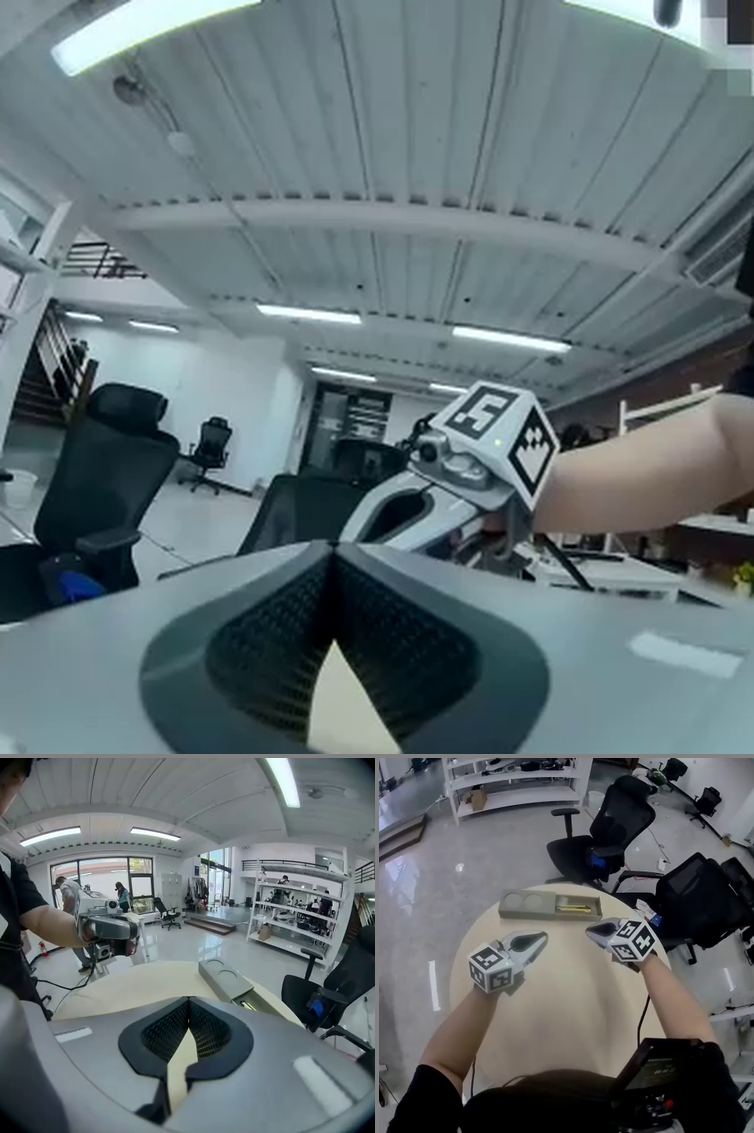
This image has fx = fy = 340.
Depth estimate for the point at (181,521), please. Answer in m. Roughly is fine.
Approx. 3.3 m.
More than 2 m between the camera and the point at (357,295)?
Yes.
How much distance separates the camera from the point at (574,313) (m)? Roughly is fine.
Approx. 3.3 m.
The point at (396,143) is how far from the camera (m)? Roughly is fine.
Approx. 1.8 m.
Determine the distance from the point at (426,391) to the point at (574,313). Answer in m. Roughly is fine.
Approx. 2.4 m.
